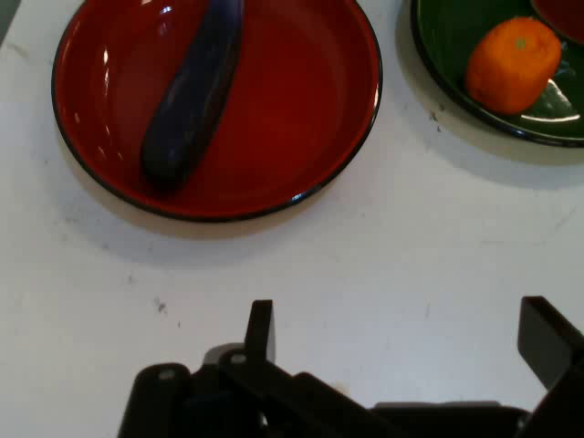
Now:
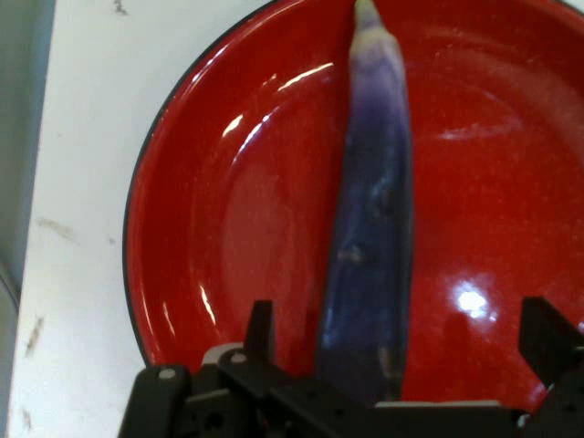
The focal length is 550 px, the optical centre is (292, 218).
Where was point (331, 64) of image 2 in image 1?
out of view
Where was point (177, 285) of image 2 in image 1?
[85, 83]
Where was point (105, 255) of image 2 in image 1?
[45, 69]
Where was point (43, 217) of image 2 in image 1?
[12, 42]
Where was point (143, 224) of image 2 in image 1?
[72, 41]
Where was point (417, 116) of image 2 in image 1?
[250, 26]
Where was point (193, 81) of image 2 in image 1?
out of view
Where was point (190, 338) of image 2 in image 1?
[86, 111]
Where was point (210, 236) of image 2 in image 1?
[112, 66]
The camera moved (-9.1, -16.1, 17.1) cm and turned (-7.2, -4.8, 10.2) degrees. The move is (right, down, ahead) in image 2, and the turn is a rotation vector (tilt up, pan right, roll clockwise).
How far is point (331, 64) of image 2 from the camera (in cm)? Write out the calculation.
Match in image 1: out of view, so can't triangulate
Estimated depth ≈ 28.0 cm
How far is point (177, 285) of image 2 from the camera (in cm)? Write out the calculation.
Match in image 1: (85, 83)
Lens distortion: small
Corrected for the turn = (85, 83) rotated by (7.2, 4.8, -10.2) degrees = (103, 48)
Disparity in y = 48 - 285 = -237 px
Pixels from centre = 48 - 218 = -170 px
Depth = (focal length * move down - pixels from centre * move ahead) / disparity = (550 * (-16.1) - (-170) * 17.1) / (-237) = (-8855 - (-2907)) / (-237) = -5948 / (-237) = 25.1 cm
